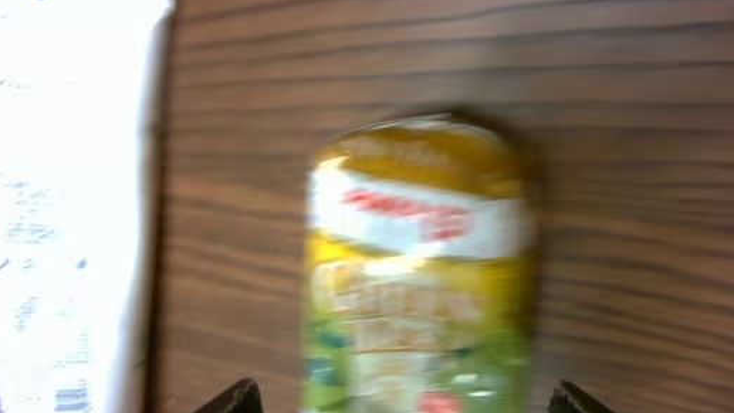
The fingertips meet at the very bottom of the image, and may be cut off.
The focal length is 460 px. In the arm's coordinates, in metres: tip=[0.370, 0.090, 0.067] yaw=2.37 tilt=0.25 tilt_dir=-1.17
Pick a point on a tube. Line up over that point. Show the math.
Tube: pixel (57, 43)
Where the gripper would land: (428, 331)
Error right in the image ≈ -0.133 m
Error up in the image ≈ 0.075 m
Image right, in the arm's axes = (cos(yaw), sin(yaw)) = (cos(2.37), sin(2.37)) = (-0.717, 0.697)
Image up, in the arm's axes = (-sin(yaw), cos(yaw)) = (-0.697, -0.717)
Move = error right × image right + error up × image up = -0.133 × (-0.717, 0.697) + 0.075 × (-0.697, -0.717) = (0.043, -0.146) m
New position = tip + move = (0.370, 0.090) + (0.043, -0.146) = (0.413, -0.056) m
Distance to move = √(0.043² + (-0.146)²) = 0.152 m
Lined up before moving (within 0.02 m)? 0.152 ≥ 0.02, so no
